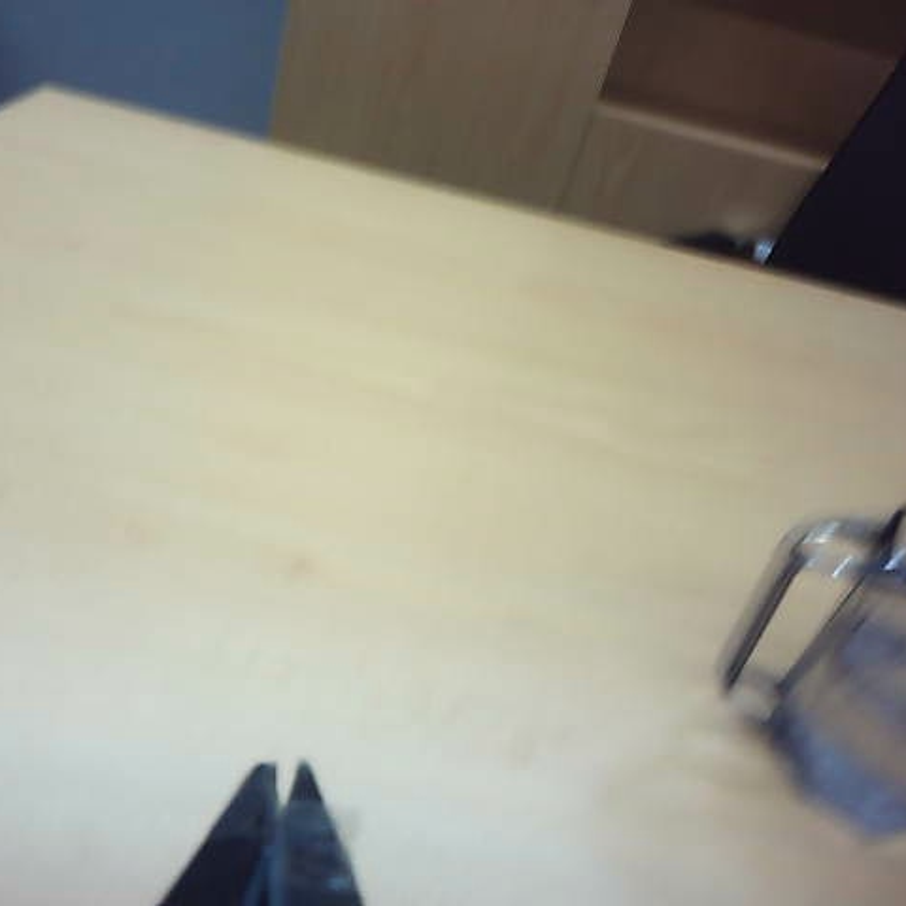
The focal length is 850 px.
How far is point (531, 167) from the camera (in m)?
1.47
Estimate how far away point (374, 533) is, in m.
0.39
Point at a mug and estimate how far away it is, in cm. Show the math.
Location: (861, 716)
Endpoints: (838, 518), (838, 810)
Apparent size = 810 - 518 = 292 px
True size ≈ 10.8 cm
Depth = focal length · true size / apparent size = 850 · 10.8 / 292 = 31.4 cm
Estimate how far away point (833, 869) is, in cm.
29.4
